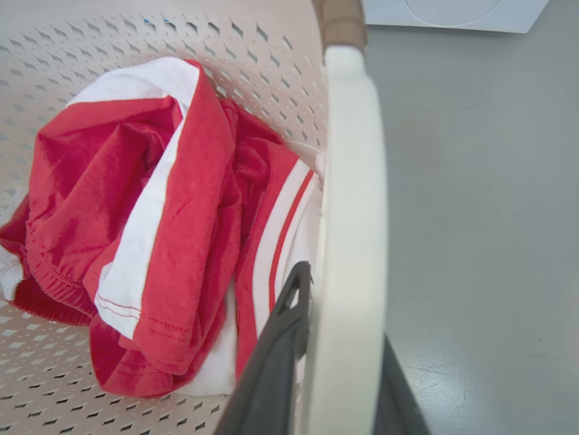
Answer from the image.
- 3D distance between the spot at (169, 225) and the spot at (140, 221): 1.4 cm.
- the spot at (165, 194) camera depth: 14.4 cm.
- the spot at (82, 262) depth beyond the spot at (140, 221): 2.6 cm.
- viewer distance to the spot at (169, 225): 14.1 cm.
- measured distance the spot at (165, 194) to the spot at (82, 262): 7.2 cm.
